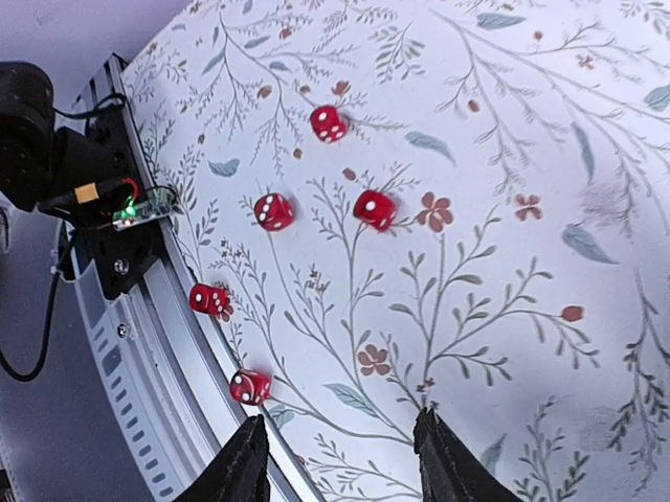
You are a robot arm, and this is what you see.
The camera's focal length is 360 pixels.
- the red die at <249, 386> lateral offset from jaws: left: 4.5 cm
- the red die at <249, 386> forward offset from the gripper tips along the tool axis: 5.9 cm
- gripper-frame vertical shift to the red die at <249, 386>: down: 4.6 cm
